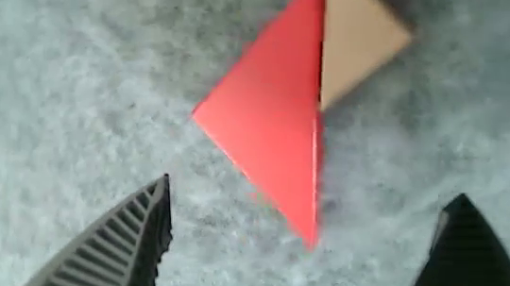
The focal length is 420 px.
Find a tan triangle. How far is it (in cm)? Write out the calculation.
Position in the image: (359, 33)
Endpoints: (325, 31), (409, 34)
Size in the image = sqrt((409 - 325)**2 + (34 - 31)**2) = 84 px
Real size ~ 2.4 cm
Distance = focal length * real size / size in the image = 420 * 2.4 / 84 = 12.0 cm
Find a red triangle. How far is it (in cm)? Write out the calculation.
Position in the image: (274, 127)
Endpoints: (197, 106), (319, 110)
Size in the image = sqrt((319 - 197)**2 + (110 - 106)**2) = 122 px
Real size ~ 4.6 cm
Distance = focal length * real size / size in the image = 420 * 4.6 / 122 = 15.8 cm
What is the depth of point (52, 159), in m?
0.224
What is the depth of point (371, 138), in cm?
14.3
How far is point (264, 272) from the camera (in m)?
0.182
